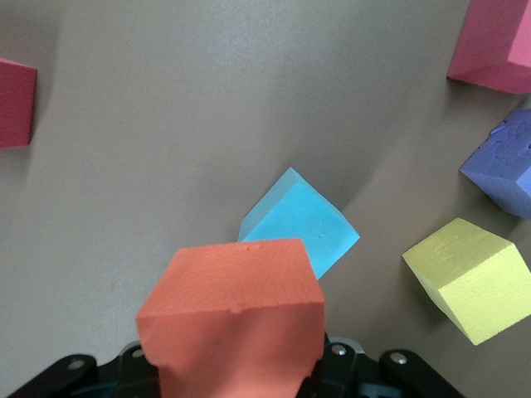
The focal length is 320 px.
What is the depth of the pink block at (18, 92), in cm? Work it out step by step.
Real size ≈ 5.9 cm
Edges: (18, 64), (18, 146)
Apparent size = 146 - 64 = 82 px
Distance = focal length × real size / apparent size = 320 × 5.9 / 82 = 23.0 cm
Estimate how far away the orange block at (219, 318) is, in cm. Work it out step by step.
Real size ≈ 6.1 cm
Edges: (136, 318), (323, 318)
Apparent size = 323 - 136 = 187 px
Distance = focal length × real size / apparent size = 320 × 6.1 / 187 = 10.4 cm
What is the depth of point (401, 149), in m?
0.26
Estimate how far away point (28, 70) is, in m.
0.23
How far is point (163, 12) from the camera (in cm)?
22.8
